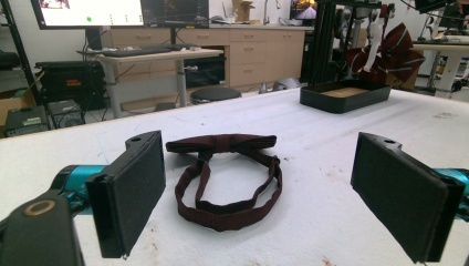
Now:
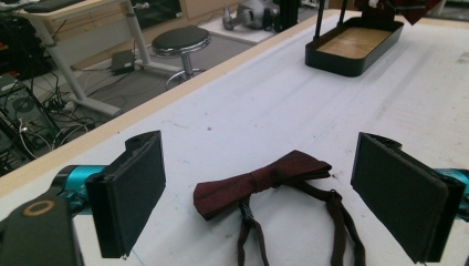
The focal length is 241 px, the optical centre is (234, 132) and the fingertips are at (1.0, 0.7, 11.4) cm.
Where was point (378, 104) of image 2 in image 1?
[348, 129]
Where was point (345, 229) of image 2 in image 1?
[273, 179]
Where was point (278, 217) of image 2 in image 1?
[227, 171]
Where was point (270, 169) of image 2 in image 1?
[230, 135]
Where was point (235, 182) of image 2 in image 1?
[200, 137]
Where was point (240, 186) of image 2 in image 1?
[203, 140]
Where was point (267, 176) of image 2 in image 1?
[226, 139]
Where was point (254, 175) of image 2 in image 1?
[217, 137]
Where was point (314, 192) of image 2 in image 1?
[261, 158]
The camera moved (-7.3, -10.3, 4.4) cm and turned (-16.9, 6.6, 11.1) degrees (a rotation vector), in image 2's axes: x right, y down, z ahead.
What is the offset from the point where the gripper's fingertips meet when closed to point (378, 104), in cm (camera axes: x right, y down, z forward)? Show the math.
Match in image 1: (348, 129)
Lens distortion: small
With the camera's turn undone = (348, 129) rotated by (16.9, -6.6, -11.1) degrees = (312, 38)
Shift in x = 312 - 378 = -66 px
Pixels from centre = 312 - 234 = 78 px
Depth = (focal length * move right - pixels from centre * move ahead) / shift = (241 * (-7.3) - 78 * 4.4) / (-66) = (-1759.3 - 343.2) / (-66) = -2102.5 / (-66) = 31.9 cm
Right of the camera ~ 19.3 cm
Down from the camera ~ -3.8 cm
From the fingertips = (right, down, depth) - fingertips = (19.3, -3.8, 31.9) - (1.0, 0.7, 11.4) = (18.3, -4.5, 20.5) cm
If I closed now, would that point be between the fingertips? no
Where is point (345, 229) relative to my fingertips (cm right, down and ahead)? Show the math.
Match in image 1: (273, 179)
Lens distortion: small
With the camera's turn undone = (273, 179) rotated by (16.9, -6.6, -11.1) degrees = (246, 102)
Shift in y = 102 - 229 = -127 px
Pixels from centre = 102 - 132 = -30 px
Depth = (focal length * move down - pixels from centre * move ahead) / shift = (241 * (-10.3) - (-30) * 4.4) / (-127) = (-2482.3 - (-132)) / (-127) = -2350.3 / (-127) = 18.5 cm
Right of the camera = (x - centre x) * depth / focal length = (345 - 234) * 18.5 / 241 = 8.5 cm
Down from the camera = (y - centre y) * depth / focal length = (229 - 132) * 18.5 / 241 = 7.4 cm
From the fingertips = (right, down, depth) - fingertips = (8.5, 7.4, 18.5) - (1.0, 0.7, 11.4) = (7.5, 6.7, 7.1) cm
If I closed now, would that point be between the fingertips? no
